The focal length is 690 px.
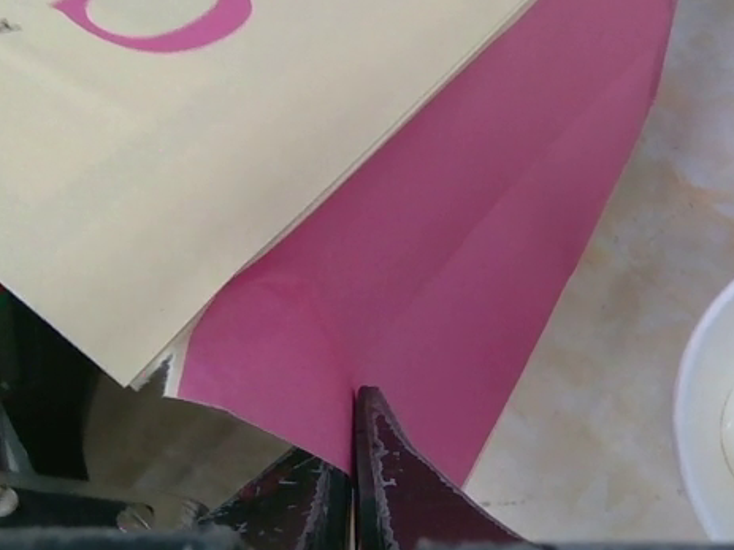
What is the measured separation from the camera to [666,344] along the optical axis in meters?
0.28

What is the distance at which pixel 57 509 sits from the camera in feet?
0.33

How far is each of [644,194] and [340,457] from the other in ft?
0.81

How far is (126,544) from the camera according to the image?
0.03 m

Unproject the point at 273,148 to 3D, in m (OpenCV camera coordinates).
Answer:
(-0.014, -0.019, 0.104)

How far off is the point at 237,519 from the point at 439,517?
0.02 meters

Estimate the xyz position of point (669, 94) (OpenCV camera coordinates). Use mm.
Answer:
(136, -81, 308)

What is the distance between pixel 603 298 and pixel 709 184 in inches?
2.58

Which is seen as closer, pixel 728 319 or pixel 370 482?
pixel 370 482

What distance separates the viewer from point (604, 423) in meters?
0.29

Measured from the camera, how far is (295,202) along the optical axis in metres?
0.10

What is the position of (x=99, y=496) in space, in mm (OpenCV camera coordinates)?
(-42, 35, 105)

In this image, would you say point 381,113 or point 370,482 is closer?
point 370,482

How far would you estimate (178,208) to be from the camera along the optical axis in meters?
0.10

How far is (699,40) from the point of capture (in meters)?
0.31

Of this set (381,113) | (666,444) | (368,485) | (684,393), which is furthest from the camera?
(666,444)

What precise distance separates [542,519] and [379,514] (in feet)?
0.77

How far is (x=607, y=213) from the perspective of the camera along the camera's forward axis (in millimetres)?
308

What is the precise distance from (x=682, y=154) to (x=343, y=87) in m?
0.23

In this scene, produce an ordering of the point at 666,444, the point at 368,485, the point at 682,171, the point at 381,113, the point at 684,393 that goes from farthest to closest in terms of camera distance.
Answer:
the point at 682,171 → the point at 666,444 → the point at 684,393 → the point at 381,113 → the point at 368,485

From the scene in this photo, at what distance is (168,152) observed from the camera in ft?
0.33

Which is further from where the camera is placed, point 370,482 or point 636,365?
point 636,365
